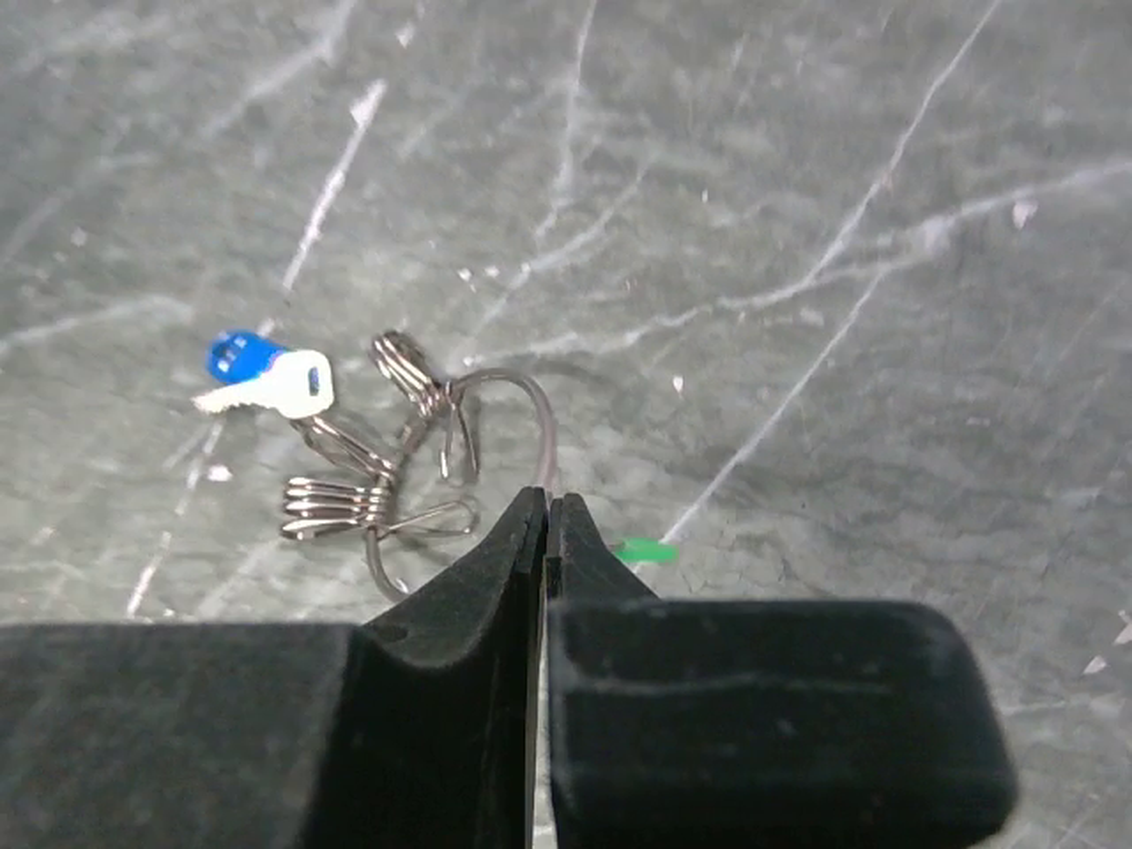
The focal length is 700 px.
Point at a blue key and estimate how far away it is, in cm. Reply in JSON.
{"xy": [241, 354], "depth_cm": 27.2}
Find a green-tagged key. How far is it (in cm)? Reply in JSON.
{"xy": [634, 549], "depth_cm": 24.2}
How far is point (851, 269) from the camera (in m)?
0.26
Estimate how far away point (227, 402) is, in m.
0.27
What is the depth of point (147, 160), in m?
0.30
